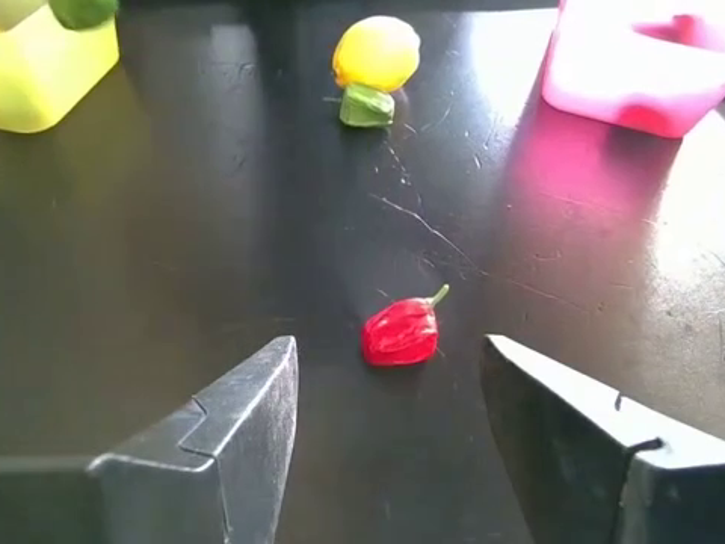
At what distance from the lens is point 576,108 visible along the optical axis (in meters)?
0.369

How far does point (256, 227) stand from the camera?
27.9 cm

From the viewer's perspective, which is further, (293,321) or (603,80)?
(603,80)

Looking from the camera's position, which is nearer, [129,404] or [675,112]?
[129,404]

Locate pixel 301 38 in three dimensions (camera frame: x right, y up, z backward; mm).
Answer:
(-52, 199, -415)

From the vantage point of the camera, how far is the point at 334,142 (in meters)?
0.330

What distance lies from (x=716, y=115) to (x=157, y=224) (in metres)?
0.428

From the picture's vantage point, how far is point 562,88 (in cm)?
36.1

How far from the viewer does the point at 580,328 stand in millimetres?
255

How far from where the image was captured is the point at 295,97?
14.19 inches

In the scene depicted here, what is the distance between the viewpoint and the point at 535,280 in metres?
0.272

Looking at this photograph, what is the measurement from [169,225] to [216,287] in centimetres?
5.3

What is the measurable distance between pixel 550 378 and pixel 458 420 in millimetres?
146

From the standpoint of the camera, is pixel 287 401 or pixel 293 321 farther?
pixel 293 321

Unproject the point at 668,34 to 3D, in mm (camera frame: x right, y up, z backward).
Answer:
(282, 219, -454)

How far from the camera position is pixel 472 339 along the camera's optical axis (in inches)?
9.67

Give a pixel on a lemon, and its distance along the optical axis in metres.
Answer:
(375,49), 0.329 metres

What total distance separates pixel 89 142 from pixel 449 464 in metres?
0.289
